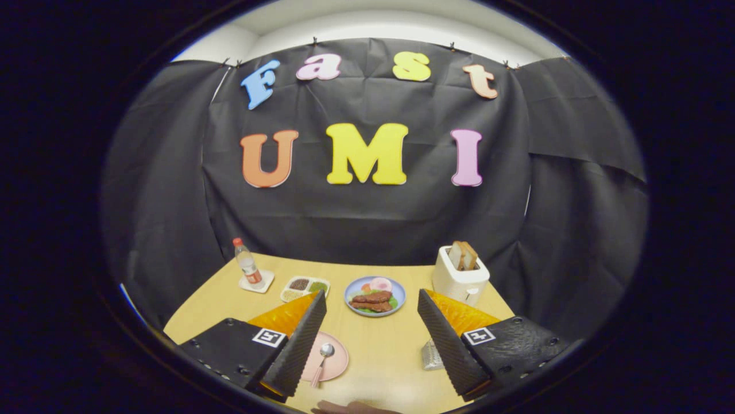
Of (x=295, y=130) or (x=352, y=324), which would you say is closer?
(x=352, y=324)

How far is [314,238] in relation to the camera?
2.765 feet

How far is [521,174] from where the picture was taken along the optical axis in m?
0.666

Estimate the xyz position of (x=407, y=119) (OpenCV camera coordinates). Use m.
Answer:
(0.153, -0.458, 0.701)

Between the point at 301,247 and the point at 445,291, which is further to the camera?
the point at 301,247

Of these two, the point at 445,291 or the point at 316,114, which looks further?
the point at 316,114

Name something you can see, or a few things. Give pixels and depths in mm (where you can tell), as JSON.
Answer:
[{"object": "table", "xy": [379, 351]}, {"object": "small tray", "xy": [304, 287], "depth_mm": 566}, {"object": "holder", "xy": [429, 355]}, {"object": "bottle", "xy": [248, 265], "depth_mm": 491}, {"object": "pink plate", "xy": [339, 359]}, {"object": "toaster", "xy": [460, 279], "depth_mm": 422}]

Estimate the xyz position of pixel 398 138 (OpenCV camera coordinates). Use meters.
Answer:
(0.110, -0.353, 0.727)

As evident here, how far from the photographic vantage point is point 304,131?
2.340 feet

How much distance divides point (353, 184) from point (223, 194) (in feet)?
2.350

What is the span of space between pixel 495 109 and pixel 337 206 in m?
0.954

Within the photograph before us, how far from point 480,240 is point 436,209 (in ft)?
1.015

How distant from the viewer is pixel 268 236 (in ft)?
2.734

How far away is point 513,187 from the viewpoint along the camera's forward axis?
2.278ft

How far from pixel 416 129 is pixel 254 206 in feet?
2.845

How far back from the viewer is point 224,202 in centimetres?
77.1

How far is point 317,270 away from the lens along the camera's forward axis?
0.705m

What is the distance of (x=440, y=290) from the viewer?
1.703 feet
